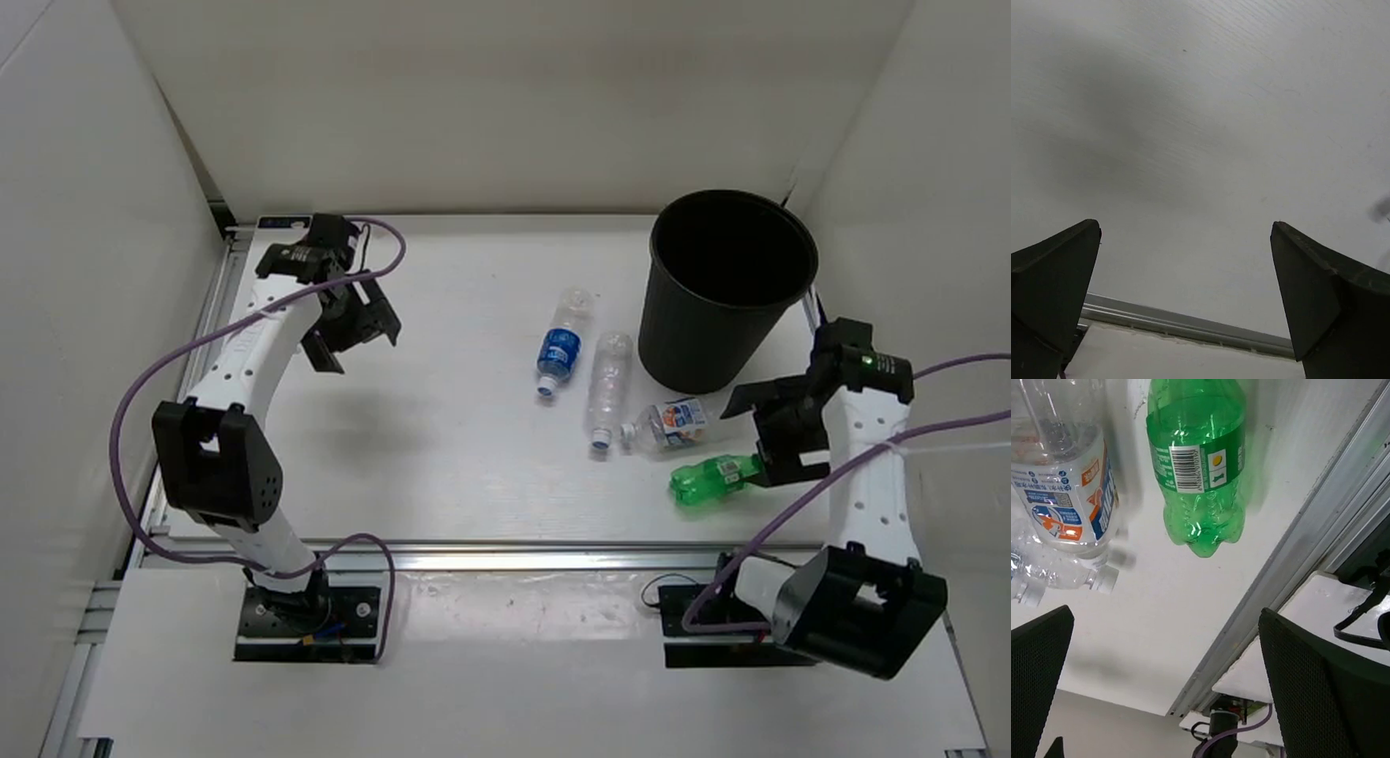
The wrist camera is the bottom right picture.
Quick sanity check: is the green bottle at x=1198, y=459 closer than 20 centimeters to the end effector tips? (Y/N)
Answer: Y
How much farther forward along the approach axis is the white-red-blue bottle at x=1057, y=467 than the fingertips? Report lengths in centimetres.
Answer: 9.5 centimeters.
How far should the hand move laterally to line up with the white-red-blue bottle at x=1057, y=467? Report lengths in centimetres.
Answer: It's 7.0 centimeters left.
